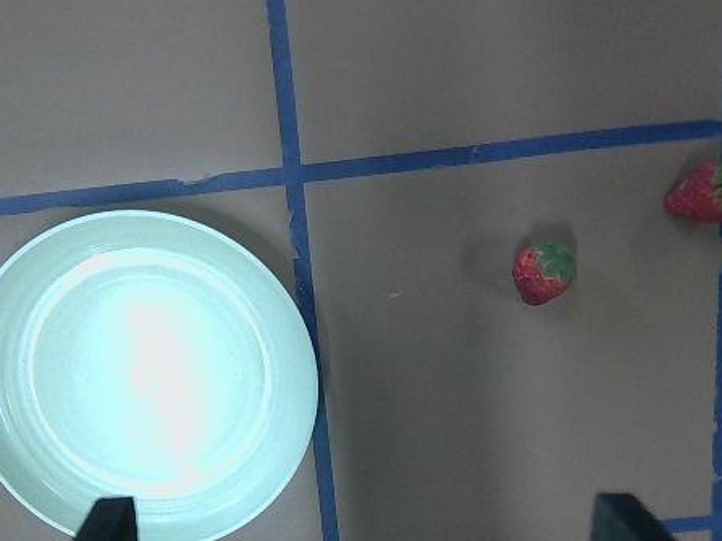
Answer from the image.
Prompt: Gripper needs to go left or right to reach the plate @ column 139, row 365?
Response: left

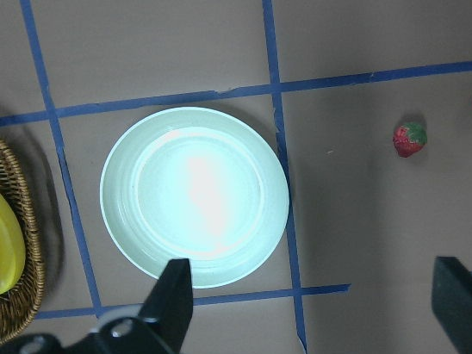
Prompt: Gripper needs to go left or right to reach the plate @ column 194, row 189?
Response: left

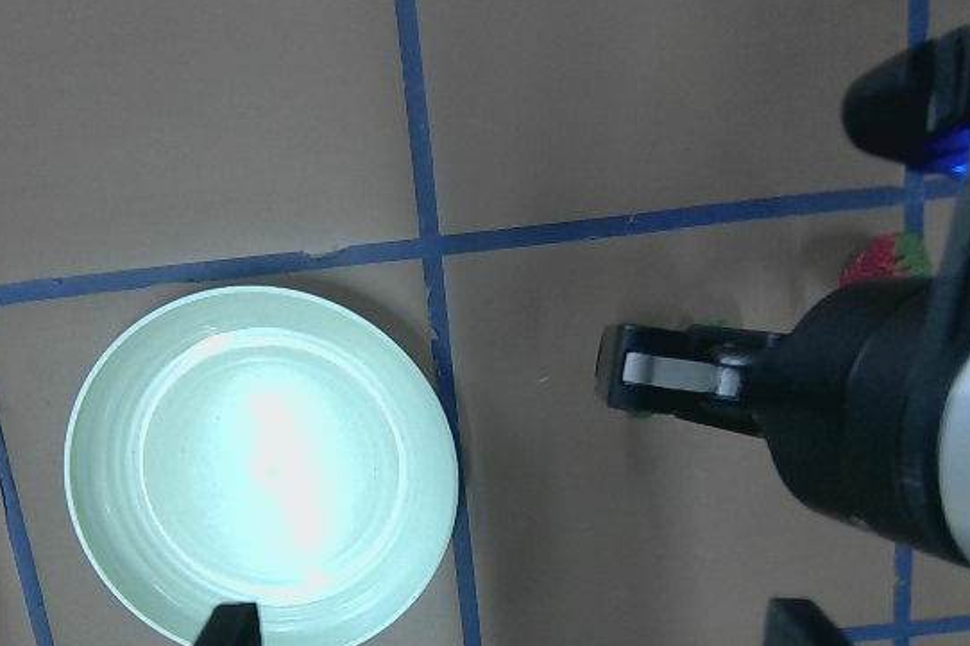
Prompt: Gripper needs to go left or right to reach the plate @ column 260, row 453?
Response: left

